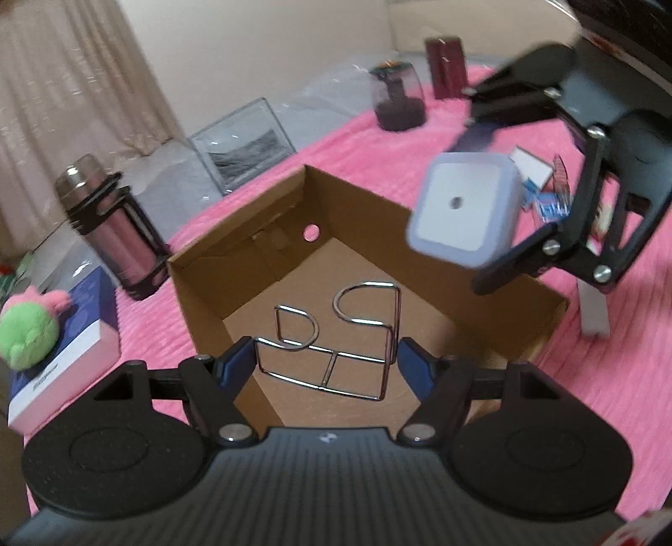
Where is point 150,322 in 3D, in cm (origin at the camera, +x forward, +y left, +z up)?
(47.3, 30.5, -9.7)

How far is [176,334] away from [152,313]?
0.10m

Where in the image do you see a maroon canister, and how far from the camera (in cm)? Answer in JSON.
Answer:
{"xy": [447, 66], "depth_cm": 67.3}

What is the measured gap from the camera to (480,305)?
0.837ft

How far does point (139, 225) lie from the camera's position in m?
0.50

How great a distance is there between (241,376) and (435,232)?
0.415 feet

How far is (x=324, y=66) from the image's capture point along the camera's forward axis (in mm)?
1254

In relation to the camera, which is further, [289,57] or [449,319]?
[289,57]

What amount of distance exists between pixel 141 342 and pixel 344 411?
0.36 m

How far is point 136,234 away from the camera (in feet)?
1.62

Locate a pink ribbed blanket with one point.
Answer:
(608, 378)

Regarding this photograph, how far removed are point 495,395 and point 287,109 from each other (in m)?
1.17

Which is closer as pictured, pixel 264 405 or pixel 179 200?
pixel 264 405

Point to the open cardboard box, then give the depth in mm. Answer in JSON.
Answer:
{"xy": [381, 224], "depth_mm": 320}

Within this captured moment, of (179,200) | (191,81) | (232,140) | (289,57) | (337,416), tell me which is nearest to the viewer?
(337,416)

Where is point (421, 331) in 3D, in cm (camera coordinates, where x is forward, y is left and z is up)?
(32.2, -10.0, -6.9)

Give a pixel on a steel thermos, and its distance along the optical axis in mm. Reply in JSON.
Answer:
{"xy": [113, 226], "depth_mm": 450}

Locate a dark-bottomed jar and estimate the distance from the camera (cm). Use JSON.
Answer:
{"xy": [399, 101], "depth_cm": 62.3}

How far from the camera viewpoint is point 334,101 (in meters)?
0.96

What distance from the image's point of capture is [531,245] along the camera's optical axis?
125 mm

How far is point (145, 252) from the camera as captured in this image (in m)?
0.52

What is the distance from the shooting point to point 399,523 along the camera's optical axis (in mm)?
36
